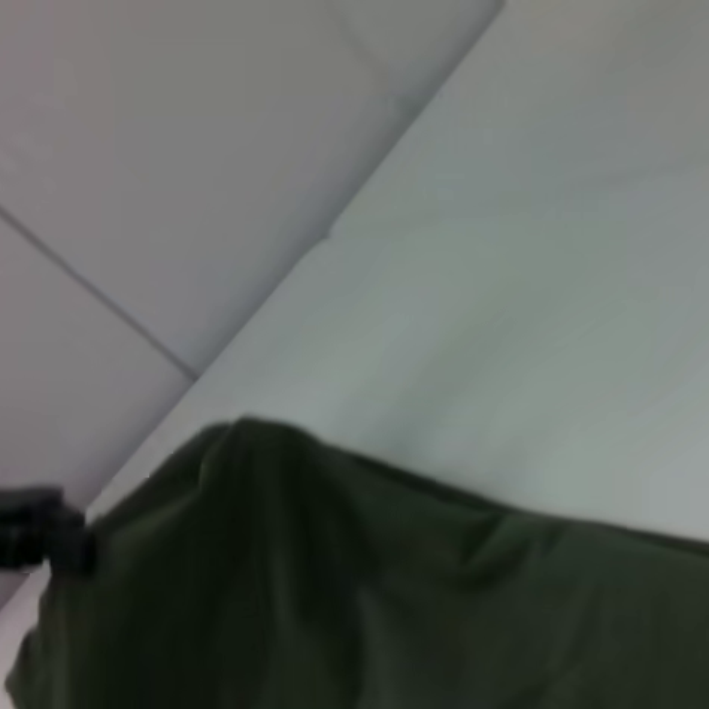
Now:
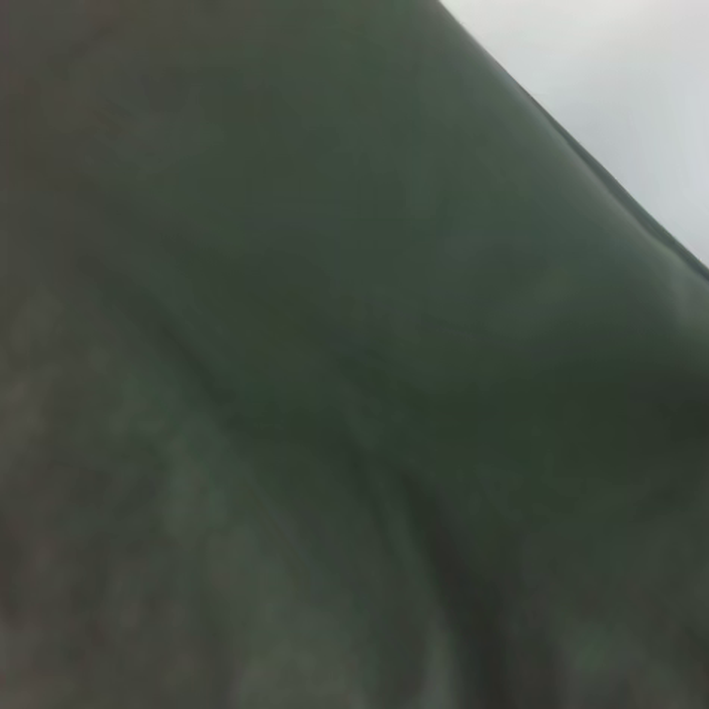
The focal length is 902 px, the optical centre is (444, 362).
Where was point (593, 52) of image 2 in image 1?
[462, 326]
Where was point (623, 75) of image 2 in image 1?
[479, 335]
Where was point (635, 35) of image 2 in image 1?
[484, 310]
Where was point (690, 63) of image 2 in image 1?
[514, 319]
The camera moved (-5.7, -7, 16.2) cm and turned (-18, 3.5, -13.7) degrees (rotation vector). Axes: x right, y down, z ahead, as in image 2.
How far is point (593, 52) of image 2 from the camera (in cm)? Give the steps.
In image 1: (462, 326)
Lens distortion: small
With the camera's turn undone = (462, 326) rotated by (18, -3.5, 13.7) degrees = (450, 30)
Shift in x = 450 − 593 = -143 px
Pixels from centre = 450 − 444 = 6 px
Depth = (focal length × move right − pixels from centre × move ahead) ÷ shift = (902 × (-5.7) − 6 × 16.2) ÷ (-143) = (-5141.4 − 97.2) ÷ (-143) = -5238.6 ÷ (-143) = 36.6 cm
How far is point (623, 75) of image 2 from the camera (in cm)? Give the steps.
In image 1: (479, 335)
Lens distortion: small
With the camera's turn undone = (479, 335) rotated by (18, -3.5, 13.7) degrees = (465, 45)
Shift in x = 465 − 623 = -158 px
Pixels from centre = 465 − 444 = 21 px
Depth = (focal length × move right − pixels from centre × move ahead) ÷ shift = (902 × (-5.7) − 21 × 16.2) ÷ (-158) = (-5141.4 − 340.2) ÷ (-158) = -5481.6 ÷ (-158) = 34.7 cm
